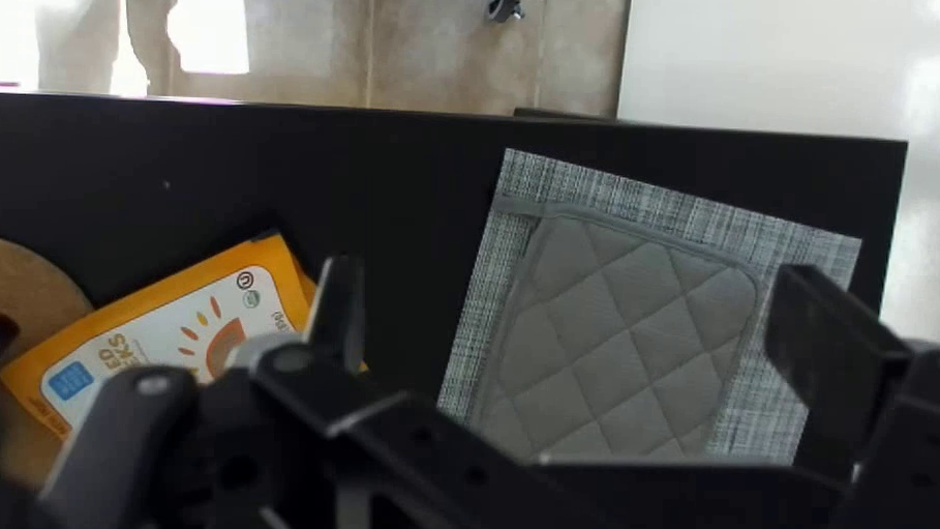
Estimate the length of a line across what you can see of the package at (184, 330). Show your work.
True span ≈ 19.5 cm
Edges: (24, 407), (302, 275)
Span in pixels = √((302 − 24)² + (407 − 275)²) = 308 px
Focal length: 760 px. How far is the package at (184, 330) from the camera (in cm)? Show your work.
Depth = focal length × true span ÷ span in pixels = 760 × 19.5 ÷ 308 = 48.1 cm
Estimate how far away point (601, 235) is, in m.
0.57
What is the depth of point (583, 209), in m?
0.56
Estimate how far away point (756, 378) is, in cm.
63.6
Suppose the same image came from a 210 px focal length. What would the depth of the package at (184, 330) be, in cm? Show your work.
Depth = focal length × true span ÷ span in pixels = 210 × 19.5 ÷ 308 = 13.3 cm
